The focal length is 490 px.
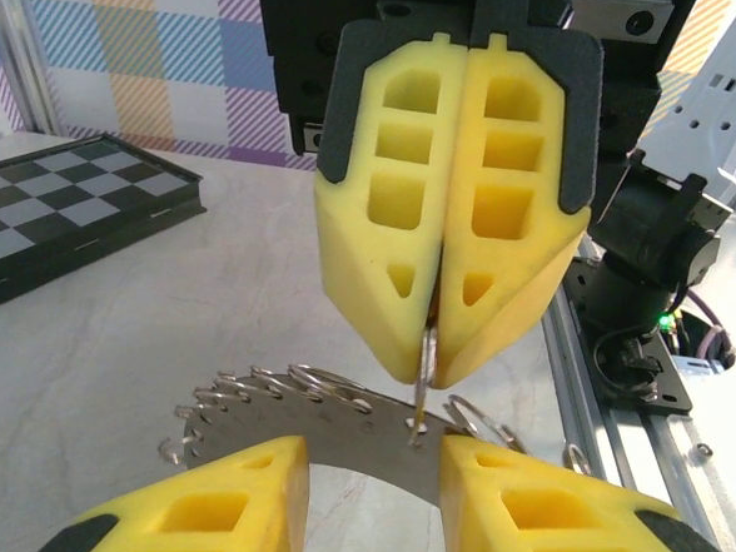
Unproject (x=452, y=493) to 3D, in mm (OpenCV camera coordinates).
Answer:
(14, 36, 81)

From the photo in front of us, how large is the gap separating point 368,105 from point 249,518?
7.3 cm

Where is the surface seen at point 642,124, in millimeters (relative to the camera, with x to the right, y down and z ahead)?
(74, -41, 131)

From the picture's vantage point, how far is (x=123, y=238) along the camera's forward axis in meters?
0.478

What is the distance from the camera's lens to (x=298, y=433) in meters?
0.115

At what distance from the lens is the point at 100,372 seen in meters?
0.359

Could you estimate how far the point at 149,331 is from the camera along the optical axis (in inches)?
15.60

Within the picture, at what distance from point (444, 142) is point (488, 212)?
0.015m

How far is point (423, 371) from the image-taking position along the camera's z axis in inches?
3.26

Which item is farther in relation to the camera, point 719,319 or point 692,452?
point 719,319

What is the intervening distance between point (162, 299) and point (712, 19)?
658 mm

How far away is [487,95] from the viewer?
9.5 cm

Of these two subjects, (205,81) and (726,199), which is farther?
(205,81)

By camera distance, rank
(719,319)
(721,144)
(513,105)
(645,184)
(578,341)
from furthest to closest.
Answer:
(719,319), (578,341), (645,184), (721,144), (513,105)

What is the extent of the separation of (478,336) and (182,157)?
66.8 centimetres

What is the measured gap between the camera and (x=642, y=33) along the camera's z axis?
118 mm

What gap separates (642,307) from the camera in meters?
0.389
